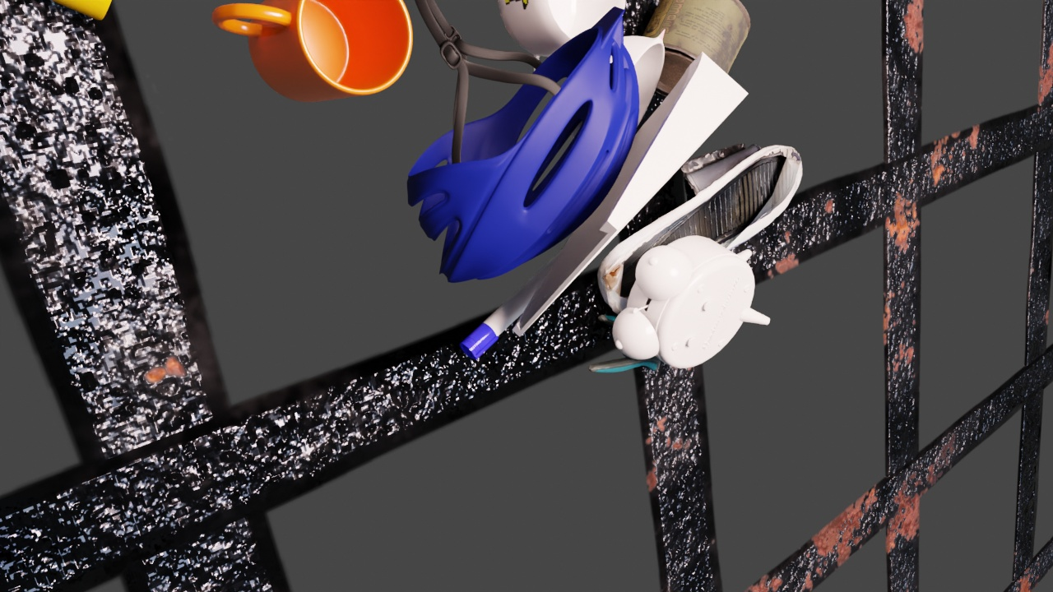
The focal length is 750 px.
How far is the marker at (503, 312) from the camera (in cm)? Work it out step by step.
Opposite edges: (461, 348), (554, 259)
Physical size across the line of sight ≈ 11.7 cm
Size in pixels = √((554 − 461)² + (348 − 259)²) = 129 px
Depth = focal length × physical size ÷ size in pixels = 750 × 11.7 ÷ 129 = 68.0 cm
